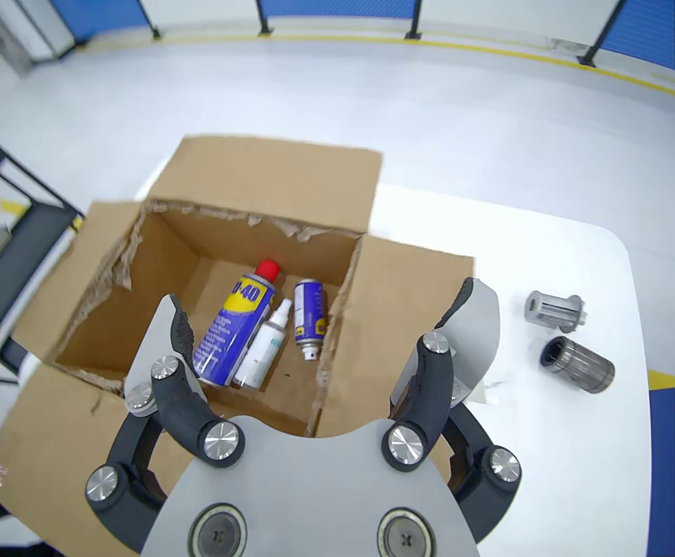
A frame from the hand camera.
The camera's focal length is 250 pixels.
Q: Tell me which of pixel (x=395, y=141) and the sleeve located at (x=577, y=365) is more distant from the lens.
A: pixel (x=395, y=141)
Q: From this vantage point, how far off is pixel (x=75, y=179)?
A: roughly 170.3 cm
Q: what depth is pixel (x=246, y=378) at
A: roughly 35.6 cm
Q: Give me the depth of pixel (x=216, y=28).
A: roughly 243.9 cm
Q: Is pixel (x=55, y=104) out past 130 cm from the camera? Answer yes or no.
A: yes
